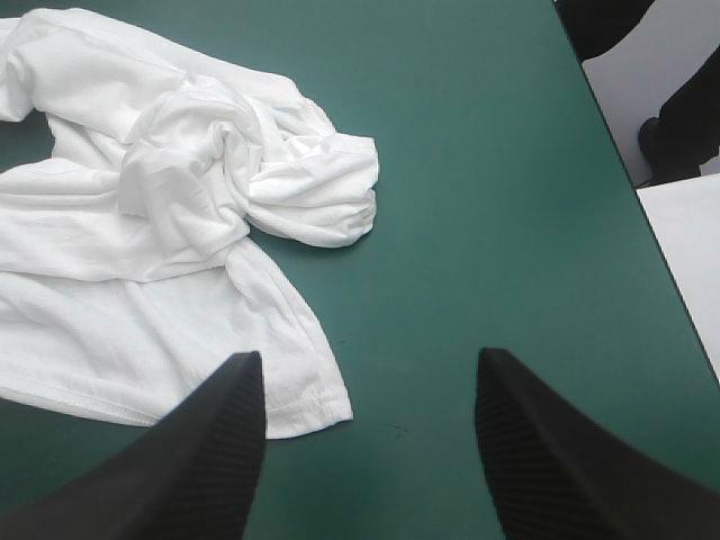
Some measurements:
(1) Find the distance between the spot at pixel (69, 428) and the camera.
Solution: 32.2cm.
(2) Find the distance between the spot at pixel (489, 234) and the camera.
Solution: 38.7cm.
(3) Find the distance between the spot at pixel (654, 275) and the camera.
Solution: 38.6cm.
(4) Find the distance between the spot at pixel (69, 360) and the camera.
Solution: 33.0cm.
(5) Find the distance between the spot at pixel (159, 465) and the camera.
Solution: 7.7cm.
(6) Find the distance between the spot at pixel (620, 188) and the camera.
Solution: 40.7cm.
